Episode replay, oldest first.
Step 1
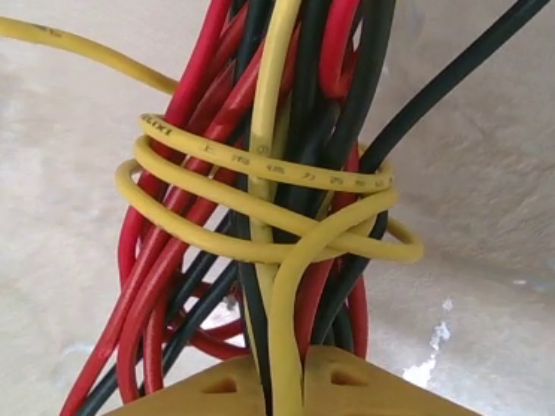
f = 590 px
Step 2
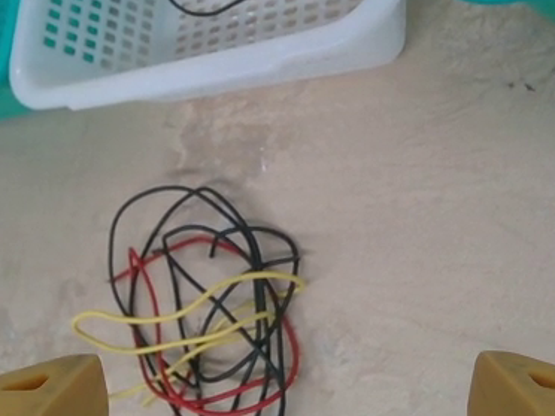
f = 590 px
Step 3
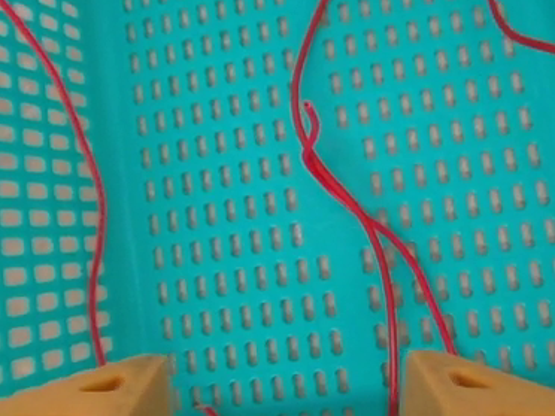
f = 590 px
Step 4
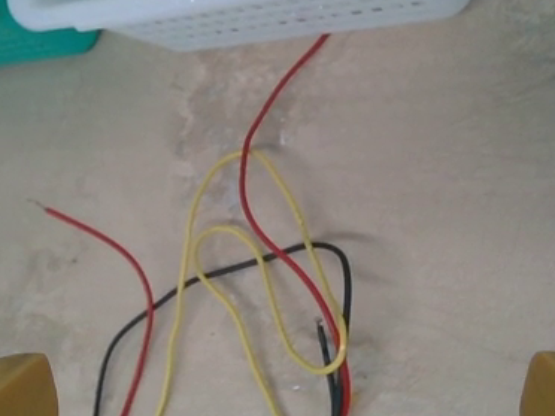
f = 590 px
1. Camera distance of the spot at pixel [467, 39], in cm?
29.4
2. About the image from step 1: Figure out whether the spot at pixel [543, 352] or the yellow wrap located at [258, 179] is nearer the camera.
yellow wrap located at [258, 179]
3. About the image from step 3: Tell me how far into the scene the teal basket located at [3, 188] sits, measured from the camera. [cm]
21.2
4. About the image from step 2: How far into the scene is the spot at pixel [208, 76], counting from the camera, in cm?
28.6
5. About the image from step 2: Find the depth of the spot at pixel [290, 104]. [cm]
38.2
